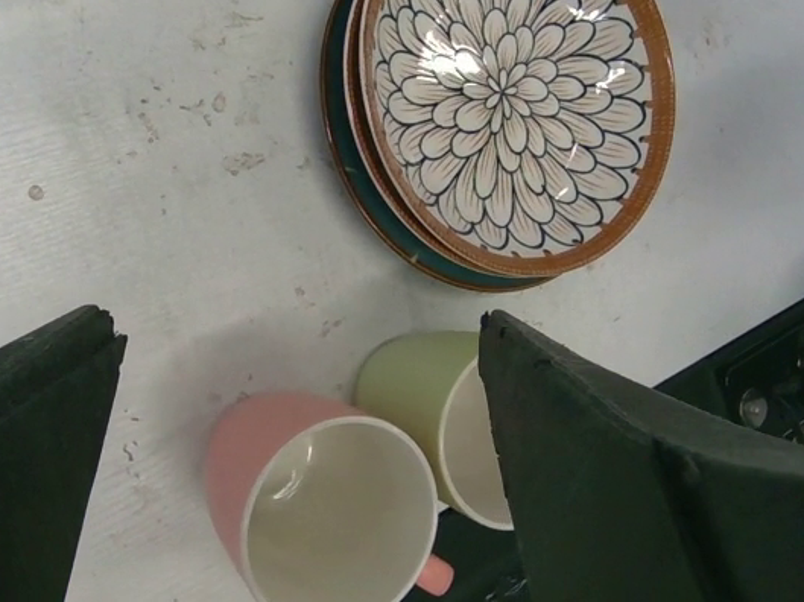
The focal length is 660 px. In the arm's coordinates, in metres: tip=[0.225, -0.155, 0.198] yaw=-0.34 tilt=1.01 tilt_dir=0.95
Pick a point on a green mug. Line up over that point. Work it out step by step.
Green mug: at (421, 389)
Where the gripper would land: (152, 302)
Error right in the image ≈ 0.103 m
Error up in the image ≈ -0.036 m
Image right, in the arm's axes = (cos(yaw), sin(yaw)) = (cos(-0.34), sin(-0.34)) = (0.943, -0.333)
Image up, in the arm's axes = (-sin(yaw), cos(yaw)) = (0.333, 0.943)
Move = error right × image right + error up × image up = 0.103 × (0.943, -0.333) + (-0.036) × (0.333, 0.943) = (0.085, -0.068) m
New position = tip + move = (0.225, -0.155) + (0.085, -0.068) = (0.310, -0.223) m
Distance to move = √(0.085² + (-0.068)²) = 0.109 m
Lined up before the move (within 0.02 m)? 0.109 ≥ 0.02, so no
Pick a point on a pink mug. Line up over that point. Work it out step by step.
Pink mug: at (318, 476)
Where the gripper would land: (152, 302)
Error right in the image ≈ 0.079 m
Error up in the image ≈ -0.086 m
Image right, in the arm's axes = (cos(yaw), sin(yaw)) = (cos(-0.34), sin(-0.34)) = (0.943, -0.333)
Image up, in the arm's axes = (-sin(yaw), cos(yaw)) = (0.333, 0.943)
Move = error right × image right + error up × image up = 0.079 × (0.943, -0.333) + (-0.086) × (0.333, 0.943) = (0.046, -0.107) m
New position = tip + move = (0.225, -0.155) + (0.046, -0.107) = (0.271, -0.262) m
Distance to move = √(0.046² + (-0.107)²) = 0.116 m
Lined up before the move (within 0.02 m)? 0.116 ≥ 0.02, so no
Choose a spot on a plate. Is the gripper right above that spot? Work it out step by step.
Plate: at (515, 66)
Where the gripper would land: (152, 302)
Error right in the image ≈ 0.192 m
Error up in the image ≈ 0.135 m
Image right, in the arm's axes = (cos(yaw), sin(yaw)) = (cos(-0.34), sin(-0.34)) = (0.943, -0.333)
Image up, in the arm's axes = (-sin(yaw), cos(yaw)) = (0.333, 0.943)
Move = error right × image right + error up × image up = 0.192 × (0.943, -0.333) + 0.135 × (0.333, 0.943) = (0.226, 0.063) m
New position = tip + move = (0.225, -0.155) + (0.226, 0.063) = (0.451, -0.092) m
Distance to move = √(0.226² + 0.063²) = 0.235 m
Lined up (within 0.02 m)? 0.235 ≥ 0.02, so no
